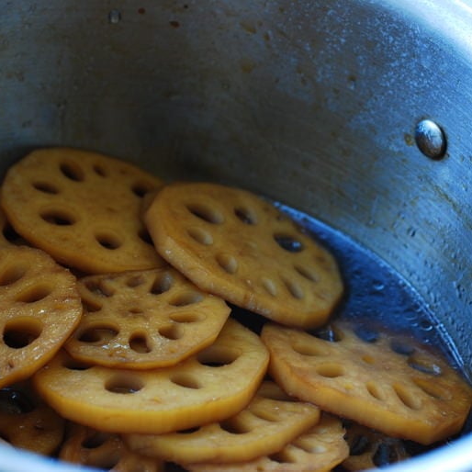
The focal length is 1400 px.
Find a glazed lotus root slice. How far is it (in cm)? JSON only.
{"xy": [159, 387], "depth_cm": 40.4}
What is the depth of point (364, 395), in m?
0.420
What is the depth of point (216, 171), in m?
0.528
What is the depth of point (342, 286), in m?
0.484
